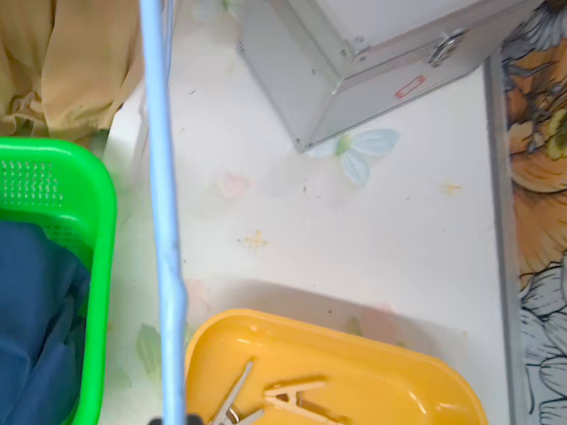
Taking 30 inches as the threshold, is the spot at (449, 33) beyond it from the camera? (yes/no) No.
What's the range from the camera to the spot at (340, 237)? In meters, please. About 0.493 meters.
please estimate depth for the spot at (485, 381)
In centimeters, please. I'd estimate 48.2 centimeters.
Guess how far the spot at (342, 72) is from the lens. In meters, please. It's about 0.393 meters away.
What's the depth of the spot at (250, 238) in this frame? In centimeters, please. 46.7 centimeters, roughly.
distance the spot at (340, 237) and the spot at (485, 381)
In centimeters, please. Close to 17.9 centimeters.
